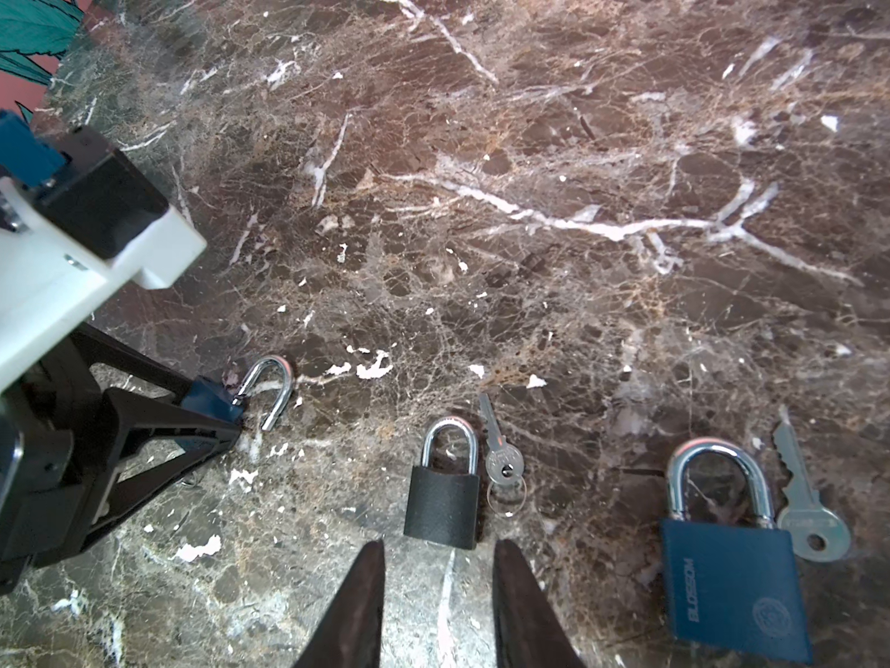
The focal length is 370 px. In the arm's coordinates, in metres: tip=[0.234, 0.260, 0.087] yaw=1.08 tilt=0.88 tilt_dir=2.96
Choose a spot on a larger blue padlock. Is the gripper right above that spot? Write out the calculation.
Larger blue padlock: at (734, 583)
Going straight down, the gripper lands at: (492, 533)
Gap right in the image ≈ 0.081 m
Gap up in the image ≈ -0.011 m
Image right, in the arm's axes = (cos(yaw), sin(yaw)) = (cos(1.08), sin(1.08)) = (0.471, 0.882)
Image up, in the arm's axes = (-sin(yaw), cos(yaw)) = (-0.882, 0.471)
Move = gap right × image right + gap up × image up = 0.081 × (0.471, 0.882) + (-0.011) × (-0.882, 0.471) = (0.048, 0.066) m
Target = tip + move = (0.234, 0.260) + (0.048, 0.066) = (0.282, 0.326) m
Distance to move = √(0.048² + 0.066²) = 0.082 m
Lined up (within 0.02 m)? 0.082 ≥ 0.02, so no
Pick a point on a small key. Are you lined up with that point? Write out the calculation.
Small key: at (503, 460)
Going straight down, the gripper lands at: (492, 533)
Gap right in the image ≈ 0.007 m
Gap up in the image ≈ 0.027 m
Image right, in the arm's axes = (cos(yaw), sin(yaw)) = (cos(1.08), sin(1.08)) = (0.471, 0.882)
Image up, in the arm's axes = (-sin(yaw), cos(yaw)) = (-0.882, 0.471)
Move = gap right × image right + gap up × image up = 0.007 × (0.471, 0.882) + 0.027 × (-0.882, 0.471) = (-0.021, 0.019) m
Target = tip + move = (0.234, 0.260) + (-0.021, 0.019) = (0.213, 0.279) m
Distance to move = √((-0.021)² + 0.019²) = 0.028 m
Lined up (within 0.02 m)? 0.028 ≥ 0.02, so no
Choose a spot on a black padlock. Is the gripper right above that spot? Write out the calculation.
Black padlock: at (442, 502)
Going straight down, the gripper lands at: (492, 533)
Gap right in the image ≈ -0.019 m
Gap up in the image ≈ 0.012 m
Image right, in the arm's axes = (cos(yaw), sin(yaw)) = (cos(1.08), sin(1.08)) = (0.471, 0.882)
Image up, in the arm's axes = (-sin(yaw), cos(yaw)) = (-0.882, 0.471)
Move = gap right × image right + gap up × image up = -0.019 × (0.471, 0.882) + 0.012 × (-0.882, 0.471) = (-0.020, -0.011) m
Target = tip + move = (0.234, 0.260) + (-0.020, -0.011) = (0.214, 0.249) m
Distance to move = √((-0.020)² + (-0.011)²) = 0.023 m
Lined up (within 0.02 m)? 0.023 ≥ 0.02, so no
